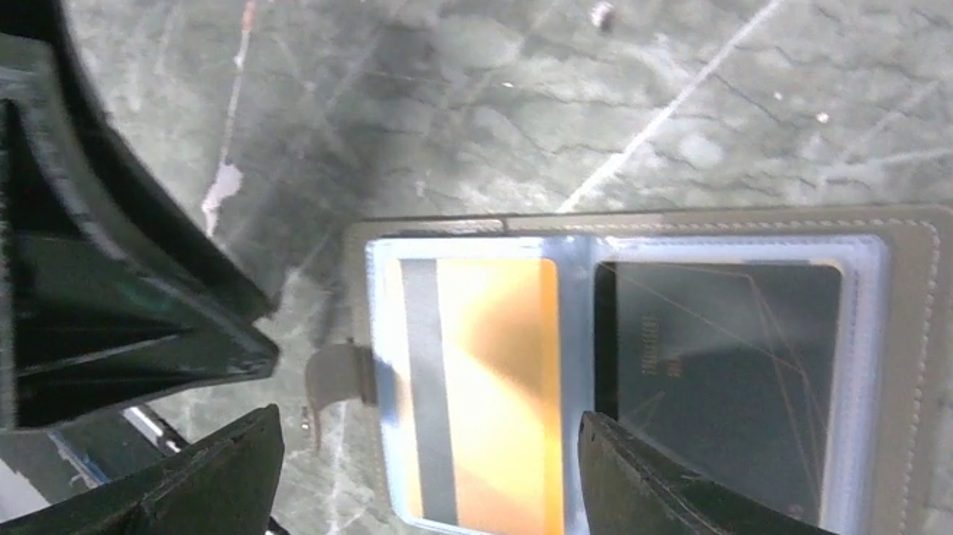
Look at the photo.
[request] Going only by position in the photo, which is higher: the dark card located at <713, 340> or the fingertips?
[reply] the dark card located at <713, 340>
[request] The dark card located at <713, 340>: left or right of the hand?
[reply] right
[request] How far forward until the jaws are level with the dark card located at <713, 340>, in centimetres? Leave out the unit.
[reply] 2.0
